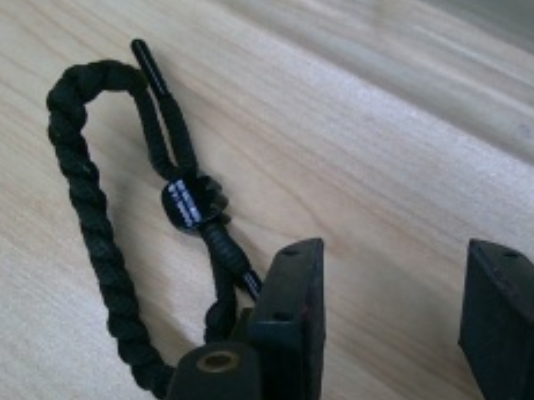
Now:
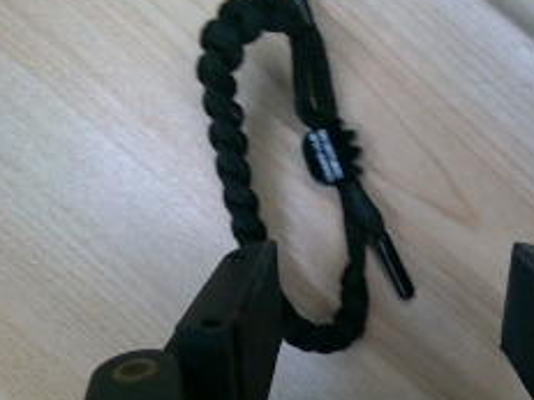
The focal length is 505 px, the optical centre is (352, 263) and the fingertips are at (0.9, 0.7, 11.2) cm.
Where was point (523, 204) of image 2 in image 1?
[387, 225]
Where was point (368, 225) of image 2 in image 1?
[231, 263]
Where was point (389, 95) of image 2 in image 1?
[246, 147]
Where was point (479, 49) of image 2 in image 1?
[322, 95]
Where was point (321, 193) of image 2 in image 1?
[191, 245]
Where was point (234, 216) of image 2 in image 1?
[100, 275]
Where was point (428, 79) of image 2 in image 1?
[280, 127]
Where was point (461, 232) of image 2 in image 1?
[331, 262]
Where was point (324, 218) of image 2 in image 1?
[197, 270]
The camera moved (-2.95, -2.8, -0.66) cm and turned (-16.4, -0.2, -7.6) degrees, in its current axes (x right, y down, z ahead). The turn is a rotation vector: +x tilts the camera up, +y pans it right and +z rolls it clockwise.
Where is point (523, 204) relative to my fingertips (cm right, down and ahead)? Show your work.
In image 1: (387, 225)
Lens distortion: small
With the camera's turn undone = (387, 225) rotated by (16.4, 0.2, 7.6) degrees = (406, 78)
Parallax in y = 78 - 204 = -126 px
Pixels from centre = 78 - 263 = -185 px
Depth = (focal length × move down - pixels from centre × move ahead) / parallax = (505 × (-2.8) - (-185) × (-0.66)) / (-126) = (-1414 - 122.1) / (-126) = -1536.1 / (-126) = 12.2 cm
Right of the camera = (x - centre x) × depth / focal length = (523 - 352) × 12.2 / 505 = 4.1 cm
Down from the camera = (y - centre y) × depth / focal length = (204 - 263) × 12.2 / 505 = -1.4 cm
Offset = (right, down, depth) - fingertips = (4.1, -1.4, 12.2) - (0.9, 0.7, 11.2) = (3.2, -2.1, 1.0) cm
Between the fingers? maybe
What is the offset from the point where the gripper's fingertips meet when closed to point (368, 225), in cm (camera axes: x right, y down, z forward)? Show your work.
In image 1: (231, 263)
Lens distortion: small
With the camera's turn undone = (231, 263) rotated by (16.4, 0.2, 7.6) degrees = (238, 98)
Parallax in x = 238 - 368 = -130 px
Pixels from centre = 238 - 352 = -114 px
Depth = (focal length × move right - pixels from centre × move ahead) / parallax = (505 × (-2.95) - (-114) × (-0.66)) / (-130) = (-1489.75 - 75.24) / (-130) = -1564.99 / (-130) = 12.0 cm
Right of the camera = (x - centre x) × depth / focal length = (368 - 352) × 12.0 / 505 = 0.4 cm
Down from the camera = (y - centre y) × depth / focal length = (225 - 263) × 12.0 / 505 = -0.9 cm
Offset = (right, down, depth) - fingertips = (0.4, -0.9, 12.0) - (0.9, 0.7, 11.2) = (-0.5, -1.6, 0.8) cm
Between the fingers? maybe
